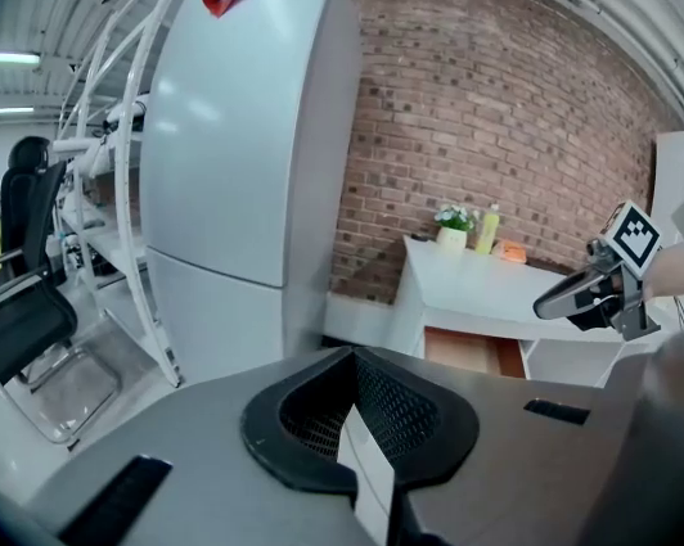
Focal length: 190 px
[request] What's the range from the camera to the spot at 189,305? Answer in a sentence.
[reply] The range from the camera to the spot at 189,305 is 477 mm.
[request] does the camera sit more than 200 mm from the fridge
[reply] yes
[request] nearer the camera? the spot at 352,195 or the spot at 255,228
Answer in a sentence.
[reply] Of the spot at 255,228 and the spot at 352,195, the one nearer the lens is the spot at 255,228.
